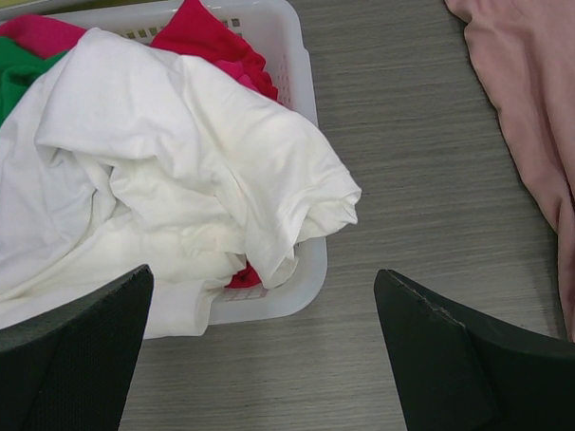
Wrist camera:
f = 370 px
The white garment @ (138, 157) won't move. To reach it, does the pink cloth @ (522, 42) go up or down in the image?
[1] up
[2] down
[2]
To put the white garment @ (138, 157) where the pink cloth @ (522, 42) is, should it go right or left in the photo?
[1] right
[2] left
[1]
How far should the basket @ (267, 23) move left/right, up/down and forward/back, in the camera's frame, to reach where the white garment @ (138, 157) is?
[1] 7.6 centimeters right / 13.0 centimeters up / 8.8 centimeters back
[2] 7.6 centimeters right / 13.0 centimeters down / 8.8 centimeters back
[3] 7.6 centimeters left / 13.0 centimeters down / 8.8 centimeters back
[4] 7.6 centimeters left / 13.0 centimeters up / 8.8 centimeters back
[3]
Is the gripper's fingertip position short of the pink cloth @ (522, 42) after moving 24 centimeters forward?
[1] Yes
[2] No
[1]
